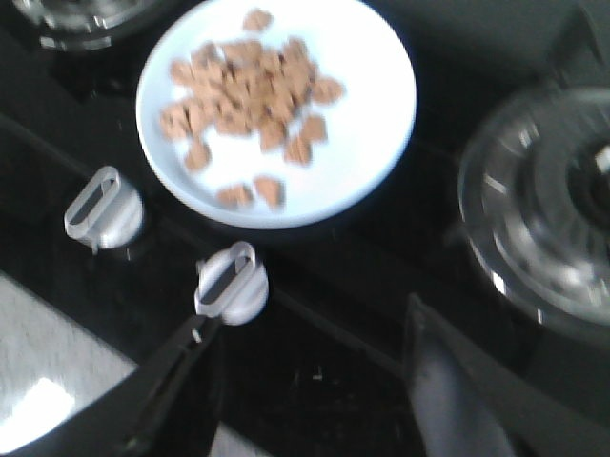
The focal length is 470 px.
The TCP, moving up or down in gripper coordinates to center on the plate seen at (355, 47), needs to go 7 centimeters up.
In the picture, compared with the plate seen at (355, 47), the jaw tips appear lower.
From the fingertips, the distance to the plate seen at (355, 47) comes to 27 centimeters.
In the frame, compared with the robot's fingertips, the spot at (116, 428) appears lower.
